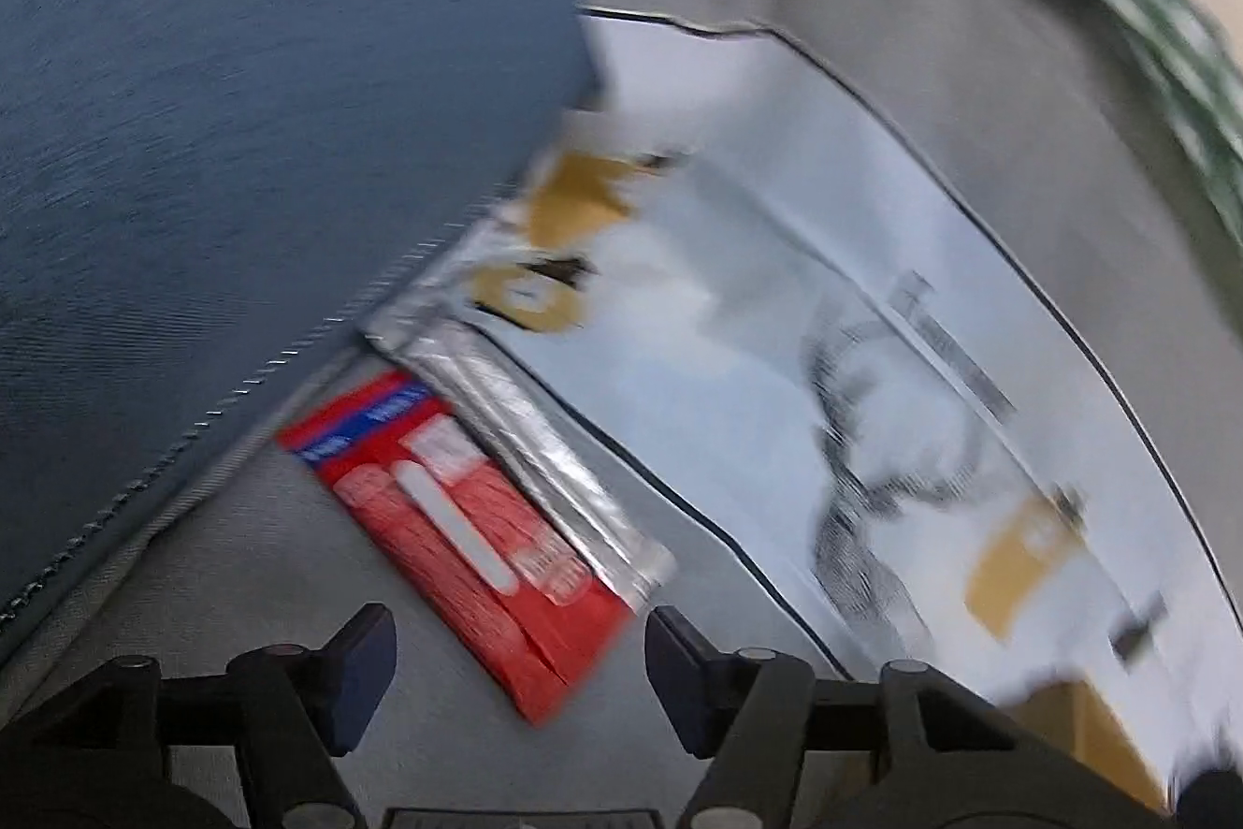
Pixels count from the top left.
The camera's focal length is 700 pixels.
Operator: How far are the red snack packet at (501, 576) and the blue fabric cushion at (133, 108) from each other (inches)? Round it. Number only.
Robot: 8
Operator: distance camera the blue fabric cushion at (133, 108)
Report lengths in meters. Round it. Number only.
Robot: 0.11
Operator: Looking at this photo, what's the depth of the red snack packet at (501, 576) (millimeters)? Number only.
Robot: 256
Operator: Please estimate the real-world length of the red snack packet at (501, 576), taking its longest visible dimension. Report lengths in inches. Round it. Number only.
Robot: 6
